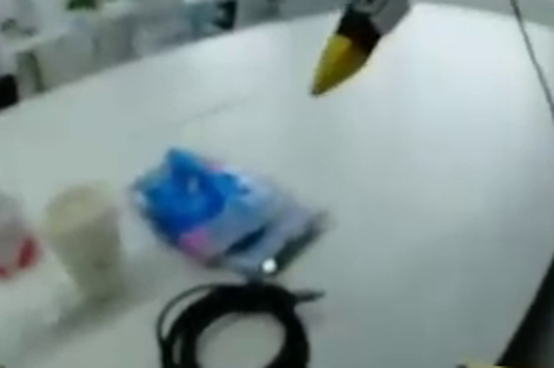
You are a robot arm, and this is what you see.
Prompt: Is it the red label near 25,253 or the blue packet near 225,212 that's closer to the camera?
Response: the red label

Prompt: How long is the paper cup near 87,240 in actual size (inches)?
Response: ~3.9 in

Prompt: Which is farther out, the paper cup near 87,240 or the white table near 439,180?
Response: the white table

